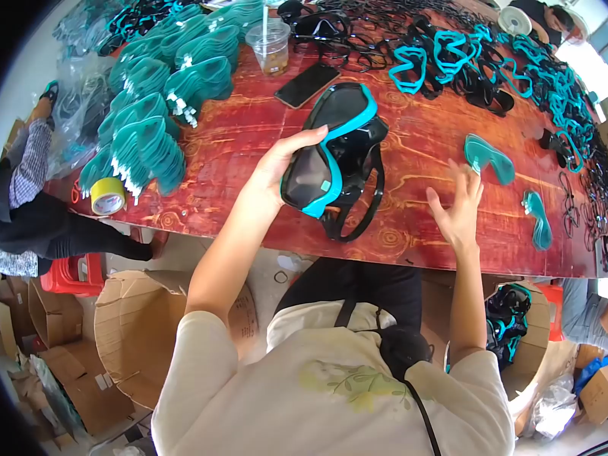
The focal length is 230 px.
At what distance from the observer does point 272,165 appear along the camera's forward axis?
0.857 feet

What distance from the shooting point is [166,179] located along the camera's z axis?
1.390 ft

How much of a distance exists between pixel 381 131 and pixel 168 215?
43.4 cm

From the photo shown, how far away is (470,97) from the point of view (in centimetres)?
42.1

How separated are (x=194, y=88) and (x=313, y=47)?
12.23 inches

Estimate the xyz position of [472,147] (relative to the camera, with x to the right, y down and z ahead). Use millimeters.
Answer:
(357, -180, 386)

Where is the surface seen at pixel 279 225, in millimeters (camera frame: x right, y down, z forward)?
(-43, -5, 412)

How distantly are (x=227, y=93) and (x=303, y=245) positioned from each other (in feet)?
1.251

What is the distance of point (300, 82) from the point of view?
55.3cm

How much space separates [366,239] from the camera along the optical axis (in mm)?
406

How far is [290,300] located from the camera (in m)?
0.557

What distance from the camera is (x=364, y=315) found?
0.434m

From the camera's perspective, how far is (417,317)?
1.606 feet

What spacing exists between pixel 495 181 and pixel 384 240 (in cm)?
32.2

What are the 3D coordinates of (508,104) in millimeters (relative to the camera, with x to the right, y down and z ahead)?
(551, -356, 390)

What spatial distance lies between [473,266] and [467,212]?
0.093 meters

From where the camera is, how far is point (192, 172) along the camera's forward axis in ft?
1.478

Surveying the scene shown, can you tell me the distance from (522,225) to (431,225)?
0.284m
